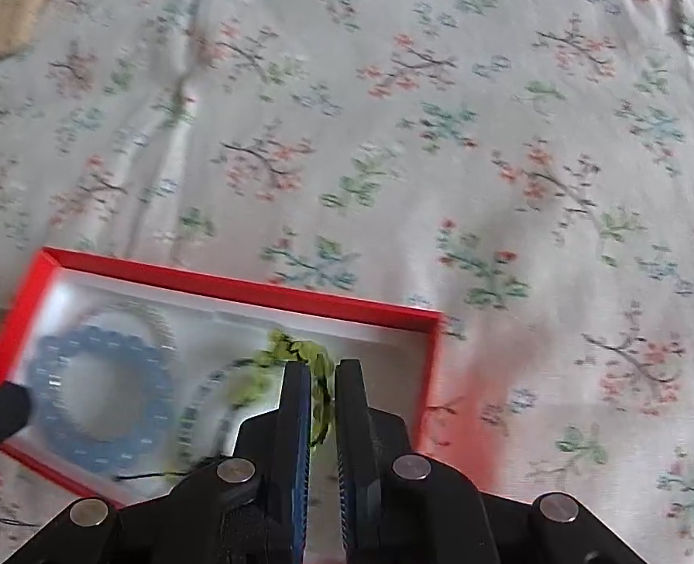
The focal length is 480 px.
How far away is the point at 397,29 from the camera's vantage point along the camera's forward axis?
0.913 ft

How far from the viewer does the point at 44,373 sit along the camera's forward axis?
177 millimetres

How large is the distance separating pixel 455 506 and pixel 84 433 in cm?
15.6

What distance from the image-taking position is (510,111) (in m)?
0.25

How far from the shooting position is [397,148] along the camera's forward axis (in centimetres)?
25.0

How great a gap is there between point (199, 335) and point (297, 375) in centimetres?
8.1

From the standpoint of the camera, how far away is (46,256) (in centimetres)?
19.1

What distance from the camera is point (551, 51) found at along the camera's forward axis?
259 mm

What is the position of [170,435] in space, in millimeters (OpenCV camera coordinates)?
(-64, 58, 161)

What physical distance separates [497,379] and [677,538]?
116mm

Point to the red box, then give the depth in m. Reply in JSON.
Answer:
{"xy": [222, 286], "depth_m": 0.174}

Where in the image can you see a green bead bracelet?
(287, 351)

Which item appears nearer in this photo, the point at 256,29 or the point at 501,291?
the point at 501,291

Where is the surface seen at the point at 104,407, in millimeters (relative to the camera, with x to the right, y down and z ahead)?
(-97, 52, 170)

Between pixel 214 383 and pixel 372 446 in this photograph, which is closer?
pixel 372 446

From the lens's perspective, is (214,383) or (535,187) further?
(535,187)

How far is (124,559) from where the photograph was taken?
0.204 feet

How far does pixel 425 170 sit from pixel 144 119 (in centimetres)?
18.9

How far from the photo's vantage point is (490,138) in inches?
9.56
